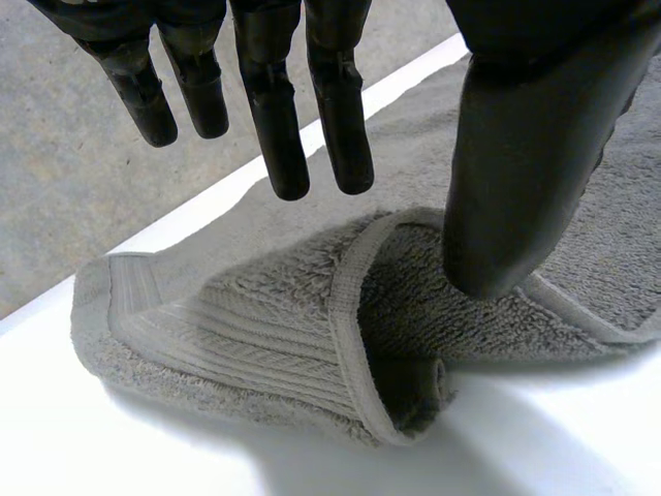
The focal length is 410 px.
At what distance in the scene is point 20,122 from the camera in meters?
0.56

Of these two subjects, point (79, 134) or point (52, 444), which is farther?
point (79, 134)

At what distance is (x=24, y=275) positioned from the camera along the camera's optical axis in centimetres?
60.8

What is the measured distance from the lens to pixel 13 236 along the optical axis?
0.59 m

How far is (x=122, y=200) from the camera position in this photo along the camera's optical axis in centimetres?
64.3

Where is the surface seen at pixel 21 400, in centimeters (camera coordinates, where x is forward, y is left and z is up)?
(34.3, 26.5, -12.7)

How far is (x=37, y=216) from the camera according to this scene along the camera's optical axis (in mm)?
598

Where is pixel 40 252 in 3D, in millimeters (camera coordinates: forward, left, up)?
(611, 442, -2)

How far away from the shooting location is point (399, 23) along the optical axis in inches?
30.75

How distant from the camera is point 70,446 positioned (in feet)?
0.86

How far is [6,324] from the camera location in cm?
57.0

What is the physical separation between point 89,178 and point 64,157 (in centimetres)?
4.2

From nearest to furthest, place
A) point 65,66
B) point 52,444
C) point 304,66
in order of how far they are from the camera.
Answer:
1. point 52,444
2. point 65,66
3. point 304,66

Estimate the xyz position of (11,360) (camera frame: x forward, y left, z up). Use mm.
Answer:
(420, 334, -114)

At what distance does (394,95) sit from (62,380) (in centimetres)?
60.3

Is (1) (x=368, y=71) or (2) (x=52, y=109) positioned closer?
(2) (x=52, y=109)

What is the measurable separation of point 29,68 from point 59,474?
1.811 feet

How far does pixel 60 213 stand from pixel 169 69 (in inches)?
10.88

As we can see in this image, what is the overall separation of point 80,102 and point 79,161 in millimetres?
85

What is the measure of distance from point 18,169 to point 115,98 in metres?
0.17

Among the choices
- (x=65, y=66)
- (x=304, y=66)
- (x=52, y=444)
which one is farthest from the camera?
(x=304, y=66)

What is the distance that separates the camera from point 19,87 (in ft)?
1.81

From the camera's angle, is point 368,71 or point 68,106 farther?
point 368,71
